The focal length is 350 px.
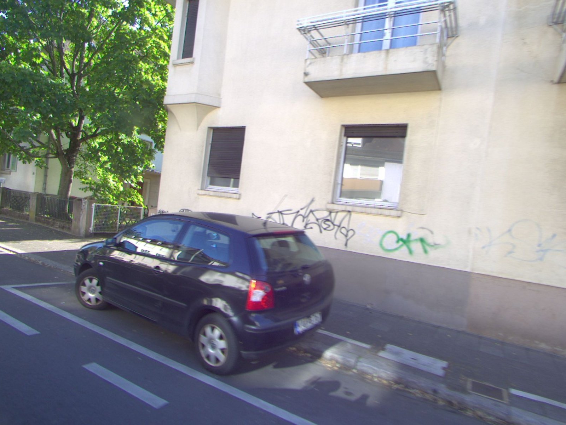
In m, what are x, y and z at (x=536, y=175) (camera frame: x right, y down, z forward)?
(3.86, -0.54, 5.29)

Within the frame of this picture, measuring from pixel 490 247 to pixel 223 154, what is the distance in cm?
600

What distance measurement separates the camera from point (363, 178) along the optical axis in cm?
1145

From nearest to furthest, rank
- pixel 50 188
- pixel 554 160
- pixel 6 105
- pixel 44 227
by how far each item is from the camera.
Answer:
pixel 554 160 → pixel 6 105 → pixel 44 227 → pixel 50 188

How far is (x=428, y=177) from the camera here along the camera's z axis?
6.05m

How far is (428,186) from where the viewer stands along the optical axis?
6039 millimetres

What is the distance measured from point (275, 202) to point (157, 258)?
12.9 feet

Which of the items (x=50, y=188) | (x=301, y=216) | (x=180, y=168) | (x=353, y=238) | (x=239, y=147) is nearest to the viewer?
(x=353, y=238)

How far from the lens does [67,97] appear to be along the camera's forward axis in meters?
9.29

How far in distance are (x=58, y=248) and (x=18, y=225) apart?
14.2 ft

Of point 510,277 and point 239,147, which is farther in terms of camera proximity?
point 239,147

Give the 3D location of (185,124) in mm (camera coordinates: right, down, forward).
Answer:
(-2523, -2191, 9102)

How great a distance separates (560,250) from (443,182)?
189 cm

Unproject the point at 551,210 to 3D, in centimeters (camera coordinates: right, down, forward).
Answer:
(401, -3, 517)

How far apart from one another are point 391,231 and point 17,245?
30.2 feet

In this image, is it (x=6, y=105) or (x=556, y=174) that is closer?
(x=556, y=174)

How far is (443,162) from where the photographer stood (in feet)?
19.5

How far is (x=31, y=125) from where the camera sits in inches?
323

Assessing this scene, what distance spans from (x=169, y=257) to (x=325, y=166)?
3.67 metres

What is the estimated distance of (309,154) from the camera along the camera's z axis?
23.8 ft

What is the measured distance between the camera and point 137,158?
1027cm

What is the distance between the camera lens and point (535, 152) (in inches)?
209

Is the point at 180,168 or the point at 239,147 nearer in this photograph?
the point at 239,147
